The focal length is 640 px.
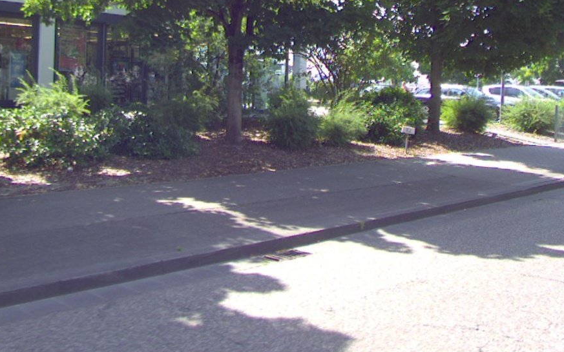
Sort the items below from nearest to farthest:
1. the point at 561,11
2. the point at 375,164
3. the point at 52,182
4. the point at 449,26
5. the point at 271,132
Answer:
the point at 52,182
the point at 375,164
the point at 271,132
the point at 561,11
the point at 449,26

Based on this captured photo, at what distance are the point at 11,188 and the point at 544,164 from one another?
1082 centimetres

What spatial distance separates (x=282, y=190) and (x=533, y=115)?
52.9 feet

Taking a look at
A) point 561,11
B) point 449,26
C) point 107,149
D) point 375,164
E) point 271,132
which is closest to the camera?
point 107,149

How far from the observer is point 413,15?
18510 millimetres

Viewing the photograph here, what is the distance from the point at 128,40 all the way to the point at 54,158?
224cm

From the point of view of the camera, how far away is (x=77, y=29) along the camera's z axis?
18.2 metres

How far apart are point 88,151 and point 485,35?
11.7 metres

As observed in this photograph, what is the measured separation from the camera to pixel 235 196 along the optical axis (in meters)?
8.49

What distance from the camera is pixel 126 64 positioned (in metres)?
21.7

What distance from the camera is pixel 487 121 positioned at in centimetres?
2282

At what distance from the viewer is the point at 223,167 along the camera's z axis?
10893 millimetres

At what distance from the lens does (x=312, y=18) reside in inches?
442

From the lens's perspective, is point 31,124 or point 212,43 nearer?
point 31,124

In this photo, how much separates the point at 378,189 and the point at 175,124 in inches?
204

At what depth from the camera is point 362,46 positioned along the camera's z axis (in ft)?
57.1

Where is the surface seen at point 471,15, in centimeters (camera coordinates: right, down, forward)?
(475, -395, 1676)

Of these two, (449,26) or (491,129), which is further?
(491,129)

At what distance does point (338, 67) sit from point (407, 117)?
3251mm

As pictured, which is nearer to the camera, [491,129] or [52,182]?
[52,182]

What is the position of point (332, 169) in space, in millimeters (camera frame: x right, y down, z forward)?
(858, -127, 11699)

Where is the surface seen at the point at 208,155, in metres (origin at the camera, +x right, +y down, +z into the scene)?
(-1.33, -0.35, 11.58)

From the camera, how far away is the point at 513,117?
23774 millimetres
